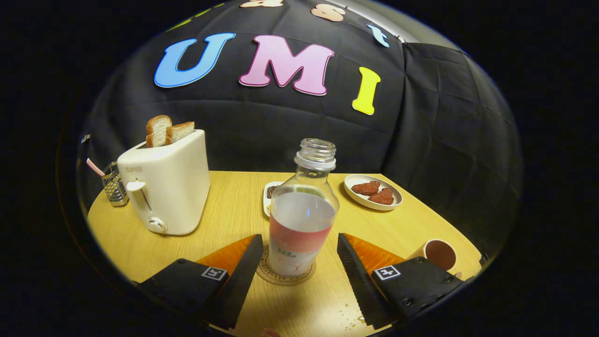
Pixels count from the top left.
Input: What is the Euclidean distance between the round coaster at 286,280 and the spot at pixel 403,87?
Output: Approx. 1.253m
Input: How far does the round coaster at 286,280 lie from the point of view of this shot?
Output: Approx. 0.150m
Input: Can you estimate how far the spot at pixel 184,179 is from the wooden table at 234,220?
Output: Approx. 0.127m
Input: Give me the depth of the wooden table at 234,220.
Output: Approx. 0.250m
